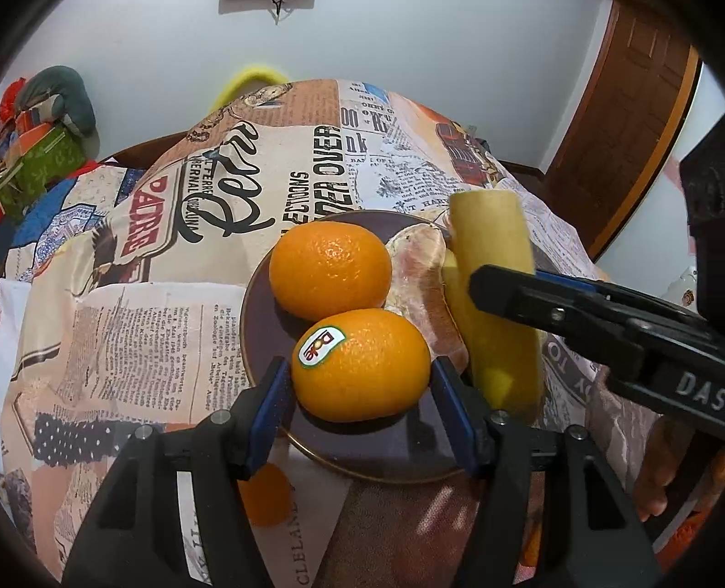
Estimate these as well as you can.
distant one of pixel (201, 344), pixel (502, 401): pixel (201, 344)
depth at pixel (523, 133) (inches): 60.2
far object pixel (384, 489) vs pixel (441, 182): pixel (441, 182)
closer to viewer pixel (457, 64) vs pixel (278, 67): pixel (278, 67)
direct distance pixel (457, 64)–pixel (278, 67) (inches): 36.5
